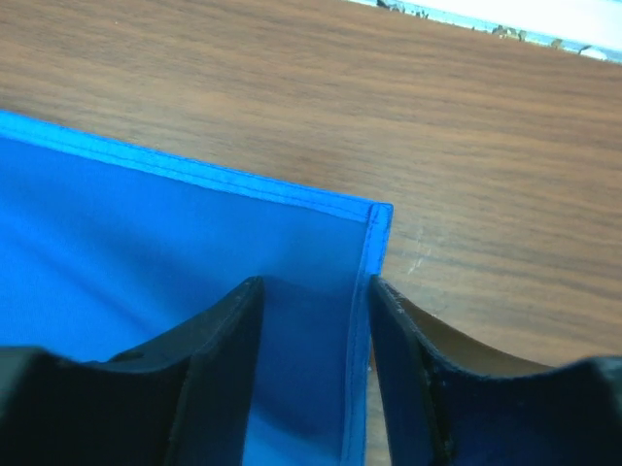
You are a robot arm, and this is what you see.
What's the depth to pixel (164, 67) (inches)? Approx. 5.9 in
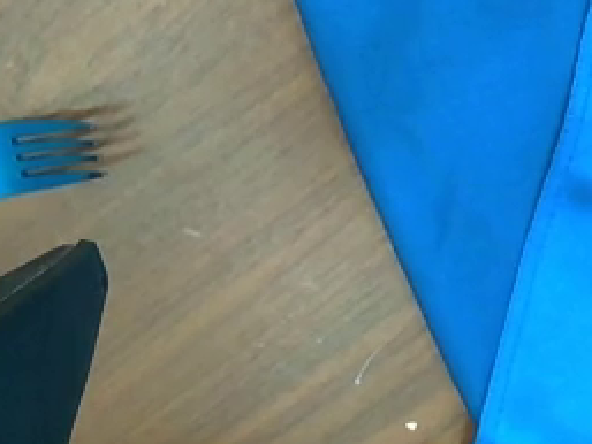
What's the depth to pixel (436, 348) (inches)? Approx. 12.5 in
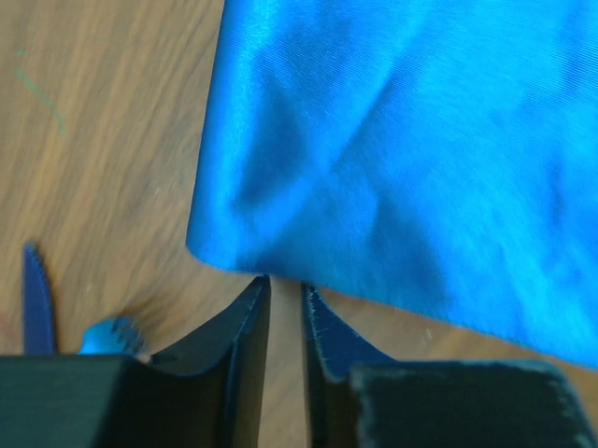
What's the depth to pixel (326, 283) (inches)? Approx. 5.6 in
